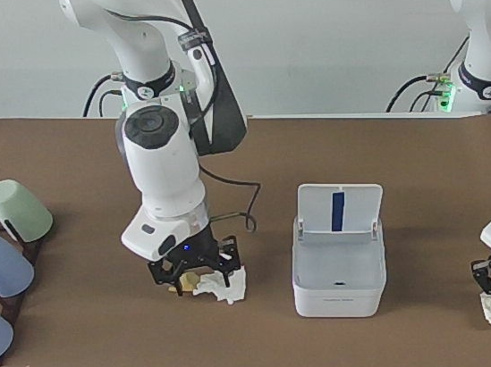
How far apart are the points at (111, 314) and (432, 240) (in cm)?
59.9
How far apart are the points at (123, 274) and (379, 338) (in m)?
0.474
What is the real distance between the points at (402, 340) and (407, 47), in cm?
123.3
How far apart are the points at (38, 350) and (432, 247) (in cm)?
71.3
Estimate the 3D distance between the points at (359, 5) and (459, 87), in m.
0.559
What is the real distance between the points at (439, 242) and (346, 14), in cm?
100.5
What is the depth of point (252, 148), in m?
1.188
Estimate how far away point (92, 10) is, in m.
1.082
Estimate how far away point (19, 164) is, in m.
1.148
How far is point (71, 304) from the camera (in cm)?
96.0
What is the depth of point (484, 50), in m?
1.231
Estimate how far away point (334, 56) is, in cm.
188.3
